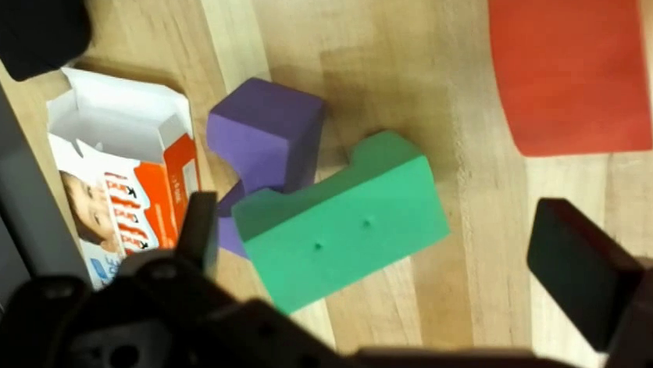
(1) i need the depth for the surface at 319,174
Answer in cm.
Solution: 27.4 cm
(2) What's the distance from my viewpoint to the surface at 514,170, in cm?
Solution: 23.4 cm
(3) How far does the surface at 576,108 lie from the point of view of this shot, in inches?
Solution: 6.7 in
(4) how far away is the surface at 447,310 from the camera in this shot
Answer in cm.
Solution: 28.9 cm
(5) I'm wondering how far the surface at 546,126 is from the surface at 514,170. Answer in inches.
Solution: 2.2 in
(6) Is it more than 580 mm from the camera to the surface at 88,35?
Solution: no
